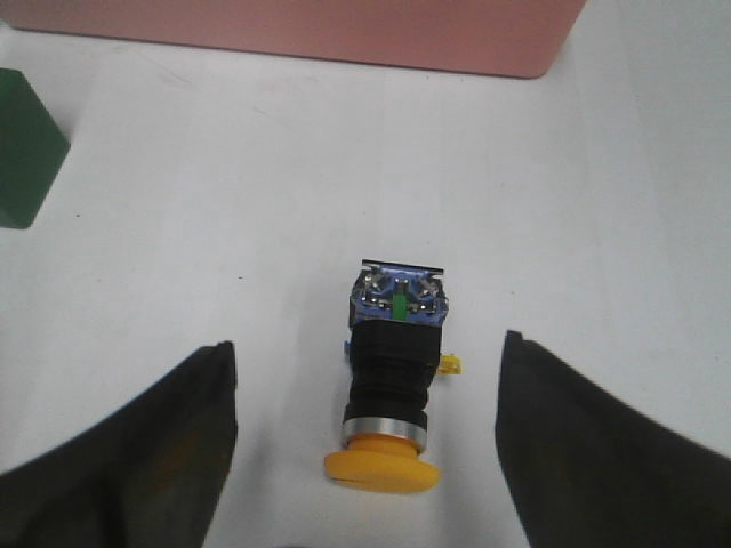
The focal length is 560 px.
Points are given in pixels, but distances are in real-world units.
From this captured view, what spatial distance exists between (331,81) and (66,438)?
7.98 inches

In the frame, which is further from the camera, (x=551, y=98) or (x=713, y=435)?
(x=551, y=98)

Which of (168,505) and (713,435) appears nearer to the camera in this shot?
(168,505)

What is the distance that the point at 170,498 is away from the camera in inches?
3.31

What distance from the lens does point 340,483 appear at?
0.675 feet

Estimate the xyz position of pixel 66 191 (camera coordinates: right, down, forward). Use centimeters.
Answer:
(-13.9, -2.7, 26.2)

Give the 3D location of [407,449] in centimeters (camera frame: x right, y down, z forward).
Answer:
(1.3, 6.6, 18.4)

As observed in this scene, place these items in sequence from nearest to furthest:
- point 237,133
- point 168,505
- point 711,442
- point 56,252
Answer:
point 168,505 < point 711,442 < point 56,252 < point 237,133

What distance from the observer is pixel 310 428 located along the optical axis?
215 millimetres

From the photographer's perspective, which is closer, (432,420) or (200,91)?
(432,420)

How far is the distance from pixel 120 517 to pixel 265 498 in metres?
0.14

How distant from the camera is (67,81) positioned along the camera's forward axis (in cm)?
29.1

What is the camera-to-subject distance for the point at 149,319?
0.23 m

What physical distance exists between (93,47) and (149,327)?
0.17 m

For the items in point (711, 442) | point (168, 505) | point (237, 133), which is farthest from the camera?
point (237, 133)

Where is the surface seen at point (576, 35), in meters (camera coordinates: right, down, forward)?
(0.117, -0.119, 0.315)

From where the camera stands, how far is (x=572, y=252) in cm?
25.3

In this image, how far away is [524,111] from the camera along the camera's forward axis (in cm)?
28.9

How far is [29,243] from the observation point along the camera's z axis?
0.815 feet

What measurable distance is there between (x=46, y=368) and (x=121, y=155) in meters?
0.10

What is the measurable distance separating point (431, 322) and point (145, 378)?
0.12 meters

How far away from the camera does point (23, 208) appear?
0.24 m

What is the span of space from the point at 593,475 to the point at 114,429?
6.8 cm
